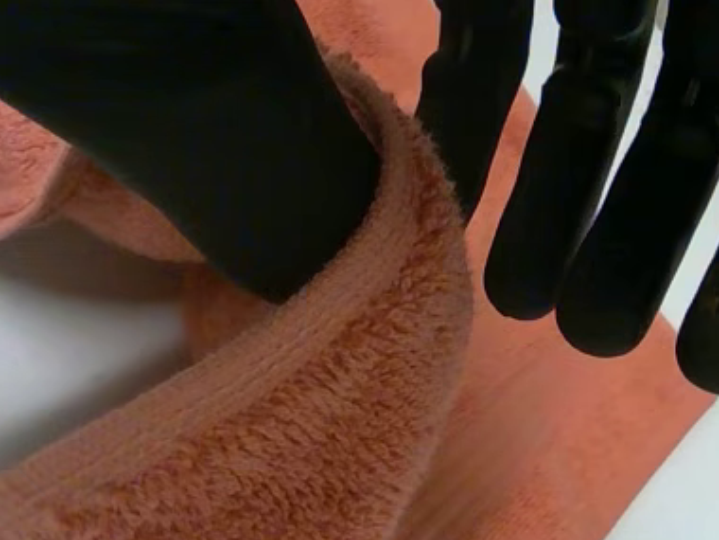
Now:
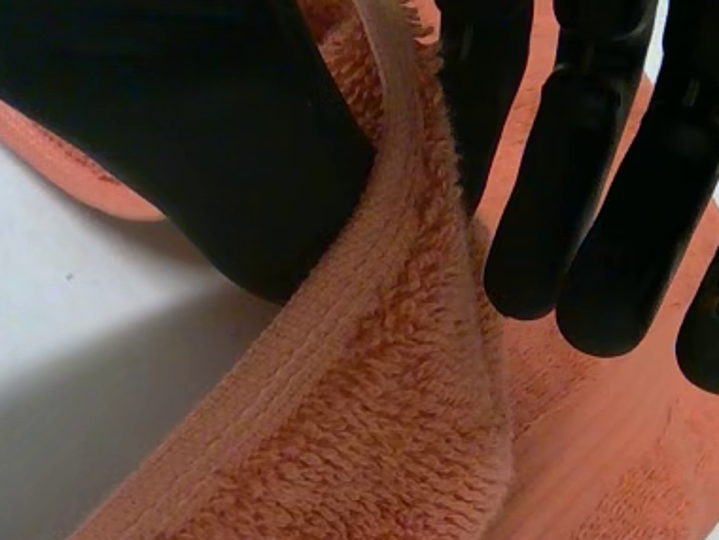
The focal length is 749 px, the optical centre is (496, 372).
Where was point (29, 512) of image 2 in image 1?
out of view
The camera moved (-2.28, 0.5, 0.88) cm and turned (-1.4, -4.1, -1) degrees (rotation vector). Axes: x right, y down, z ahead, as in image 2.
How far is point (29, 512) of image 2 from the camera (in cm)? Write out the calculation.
Match in image 1: out of view, so can't triangulate
Estimated depth ≈ 15.4 cm
